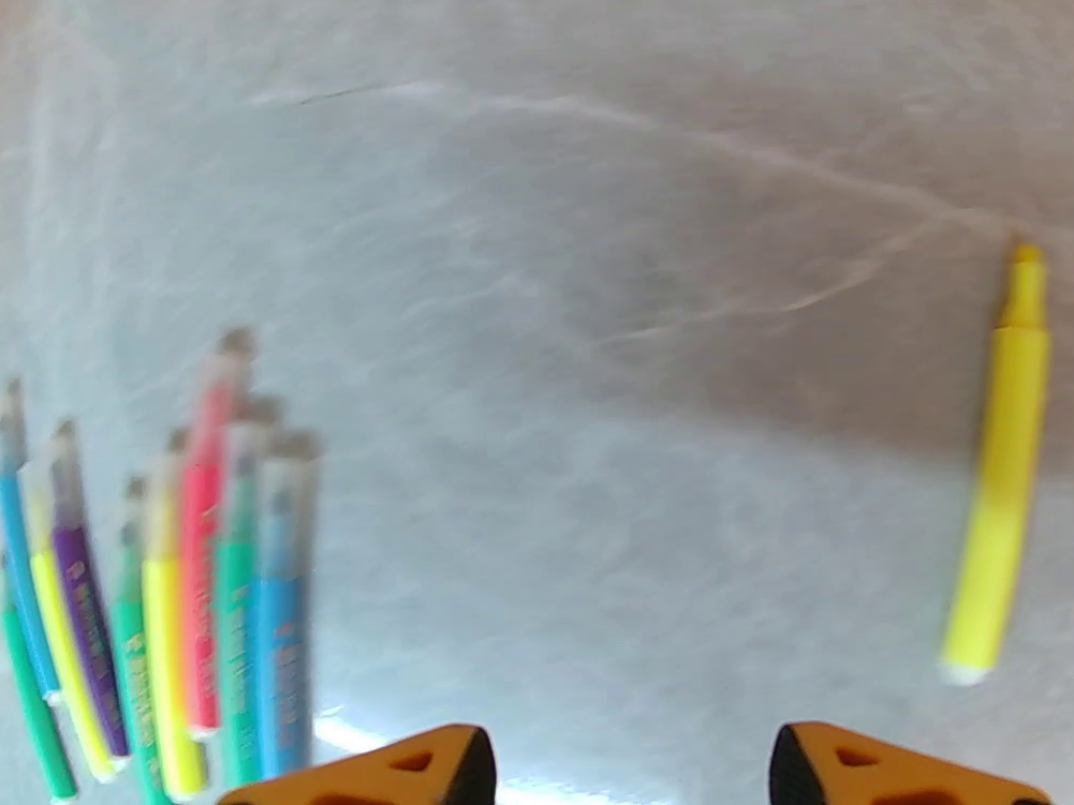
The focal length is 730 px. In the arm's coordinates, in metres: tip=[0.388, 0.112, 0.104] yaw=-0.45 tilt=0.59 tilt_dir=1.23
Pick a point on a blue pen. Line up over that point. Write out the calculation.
Blue pen: pixel (9, 423)
Going straight down, the gripper lands at: (649, 600)
Offset right in the image ≈ -0.270 m
Offset up in the image ≈ 0.045 m
Image right, in the arm's axes = (cos(yaw), sin(yaw)) = (cos(-0.45), sin(-0.45)) = (0.900, -0.435)
Image up, in the arm's axes = (-sin(yaw), cos(yaw)) = (0.435, 0.900)
Move = offset right · image right + offset up · image up = -0.270 · (0.900, -0.435) + 0.045 · (0.435, 0.900) = (-0.223, 0.158) m
Target = tip + move = (0.388, 0.112) + (-0.223, 0.158) = (0.165, 0.270) m
Length of the move = √((-0.223)² + 0.158²) = 0.273 m
Lined up before the move (within 0.02 m)? 0.273 ≥ 0.02, so no
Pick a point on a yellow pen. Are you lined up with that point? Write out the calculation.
Yellow pen: pixel (1019, 358)
Going straight down, the gripper lands at: (649, 600)
Offset right in the image ≈ 0.100 m
Offset up in the image ≈ 0.062 m
Image right, in the arm's axes = (cos(yaw), sin(yaw)) = (cos(-0.45), sin(-0.45)) = (0.900, -0.435)
Image up, in the arm's axes = (-sin(yaw), cos(yaw)) = (0.435, 0.900)
Move = offset right · image right + offset up · image up = 0.100 · (0.900, -0.435) + 0.062 · (0.435, 0.900) = (0.117, 0.012) m
Target = tip + move = (0.388, 0.112) + (0.117, 0.012) = (0.505, 0.124) m
Length of the move = √(0.117² + 0.012²) = 0.118 m
Lined up (within 0.02 m)? 0.118 ≥ 0.02, so no
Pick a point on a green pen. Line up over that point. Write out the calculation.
Green pen: pixel (128, 613)
Going straight down, the gripper lands at: (649, 600)
Offset right in the image ≈ -0.183 m
Offset up in the image ≈ -0.021 m
Image right, in the arm's axes = (cos(yaw), sin(yaw)) = (cos(-0.45), sin(-0.45)) = (0.900, -0.435)
Image up, in the arm's axes = (-sin(yaw), cos(yaw)) = (0.435, 0.900)
Move = offset right · image right + offset up · image up = -0.183 · (0.900, -0.435) + (-0.021) · (0.435, 0.900) = (-0.174, 0.061) m
Target = tip + move = (0.388, 0.112) + (-0.174, 0.061) = (0.214, 0.173) m
Length of the move = √((-0.174)² + 0.061²) = 0.184 m
Lined up before the move (within 0.02 m)? 0.184 ≥ 0.02, so no
